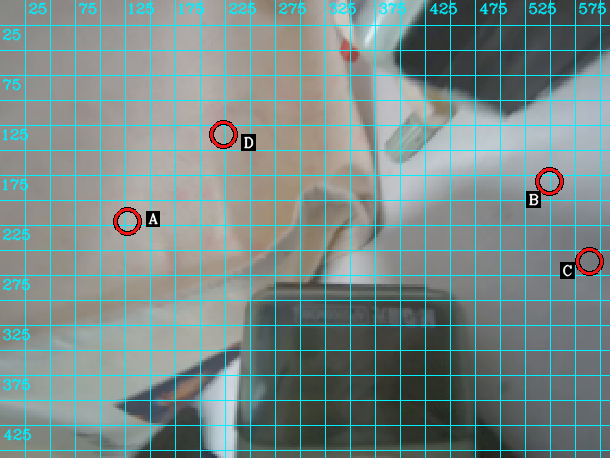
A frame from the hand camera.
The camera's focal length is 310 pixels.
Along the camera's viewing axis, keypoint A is 4.6 inches out.
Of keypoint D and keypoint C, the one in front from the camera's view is keypoint C.
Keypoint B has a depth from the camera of 3.0 inches.
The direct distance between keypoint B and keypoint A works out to 5.3 inches.
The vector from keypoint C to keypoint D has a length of 4.9 inches.
